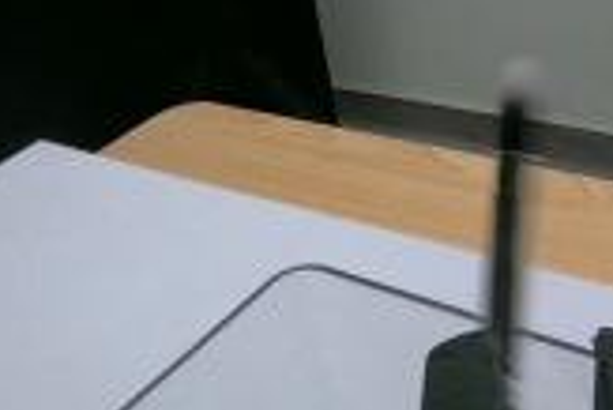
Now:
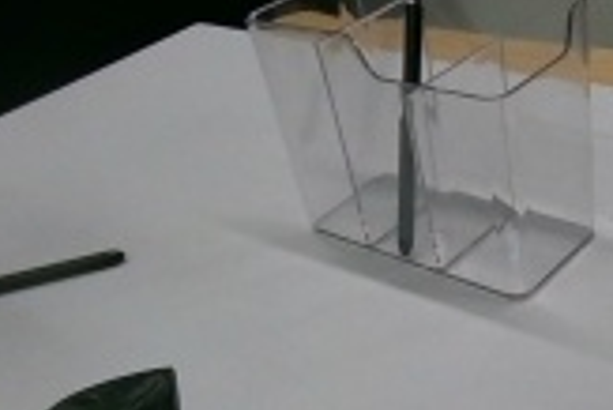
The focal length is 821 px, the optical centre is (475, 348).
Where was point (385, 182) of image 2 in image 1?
out of view
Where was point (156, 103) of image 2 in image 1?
out of view
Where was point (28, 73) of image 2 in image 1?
out of view
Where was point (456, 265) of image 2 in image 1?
out of view
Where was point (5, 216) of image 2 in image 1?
out of view
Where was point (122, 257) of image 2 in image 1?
out of view
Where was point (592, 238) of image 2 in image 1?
out of view
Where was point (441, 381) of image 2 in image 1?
out of view
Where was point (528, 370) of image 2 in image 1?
out of view
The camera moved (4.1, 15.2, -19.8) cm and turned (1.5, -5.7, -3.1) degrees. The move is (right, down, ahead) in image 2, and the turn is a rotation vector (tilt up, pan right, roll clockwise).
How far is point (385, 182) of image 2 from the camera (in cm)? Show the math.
Same point in image 1: out of view, so can't triangulate
Depth ≈ 33.0 cm
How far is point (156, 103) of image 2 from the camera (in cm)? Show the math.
Same point in image 1: out of view, so can't triangulate
Depth ≈ 54.6 cm
